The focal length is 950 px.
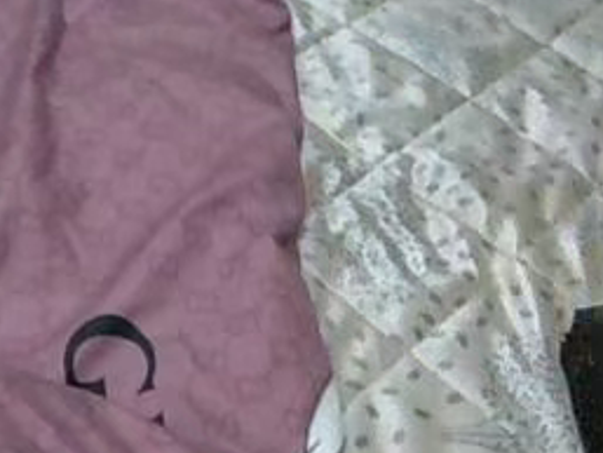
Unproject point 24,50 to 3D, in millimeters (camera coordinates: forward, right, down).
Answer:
(543, -160, -101)

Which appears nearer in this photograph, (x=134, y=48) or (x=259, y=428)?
(x=259, y=428)

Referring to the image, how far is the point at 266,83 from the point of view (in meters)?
0.56

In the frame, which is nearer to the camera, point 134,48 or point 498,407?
point 498,407

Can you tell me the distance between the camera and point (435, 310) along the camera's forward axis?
0.51 meters

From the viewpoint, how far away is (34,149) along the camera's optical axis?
0.48m

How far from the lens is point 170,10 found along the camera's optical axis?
0.59 m

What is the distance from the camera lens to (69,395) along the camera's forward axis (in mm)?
365

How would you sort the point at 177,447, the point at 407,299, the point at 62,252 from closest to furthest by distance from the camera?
the point at 177,447, the point at 62,252, the point at 407,299

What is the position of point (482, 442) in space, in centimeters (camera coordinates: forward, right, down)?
(46.5, 8.4, 10.3)

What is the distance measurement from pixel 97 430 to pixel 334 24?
37.9 centimetres

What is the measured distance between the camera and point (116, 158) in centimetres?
49.5

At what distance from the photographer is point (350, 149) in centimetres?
58.0

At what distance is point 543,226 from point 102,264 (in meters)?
0.26

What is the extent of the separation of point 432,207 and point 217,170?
13.6 centimetres

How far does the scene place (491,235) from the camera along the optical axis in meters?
0.56

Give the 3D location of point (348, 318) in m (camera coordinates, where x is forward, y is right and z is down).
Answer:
(0.498, 0.023, 0.048)

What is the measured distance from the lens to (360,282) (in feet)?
1.69

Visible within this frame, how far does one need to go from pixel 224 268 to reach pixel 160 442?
0.343ft

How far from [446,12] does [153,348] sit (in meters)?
0.38

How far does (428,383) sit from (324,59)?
9.51 inches

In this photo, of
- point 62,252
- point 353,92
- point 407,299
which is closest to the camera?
point 62,252

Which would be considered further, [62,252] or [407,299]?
[407,299]
